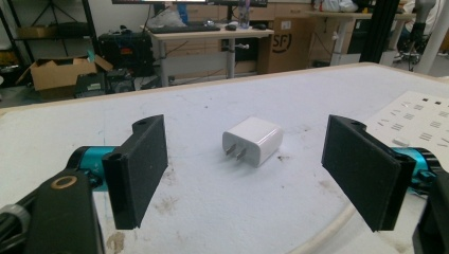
What's the actual width across the charger (mm)? Roughly is fine. -> 56
What distance is the charger from the camera at (mm)? Roughly is fine. -> 223
